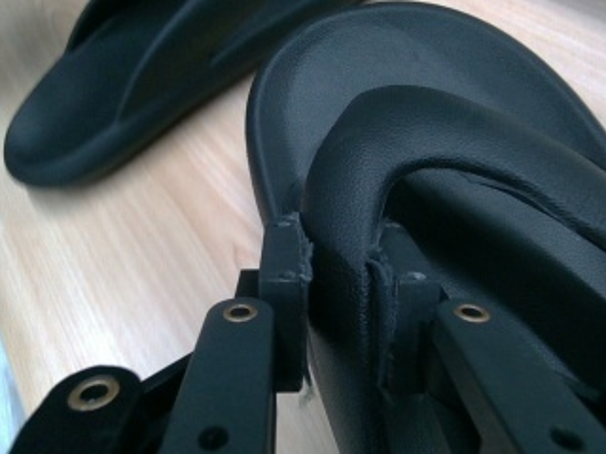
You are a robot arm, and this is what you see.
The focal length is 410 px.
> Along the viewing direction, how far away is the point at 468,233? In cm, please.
11.2
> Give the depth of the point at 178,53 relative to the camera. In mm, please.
202
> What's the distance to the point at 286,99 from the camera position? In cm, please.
14.7
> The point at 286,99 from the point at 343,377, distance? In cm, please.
9.9
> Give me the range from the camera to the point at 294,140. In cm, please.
14.3
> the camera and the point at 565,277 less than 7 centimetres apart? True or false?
False
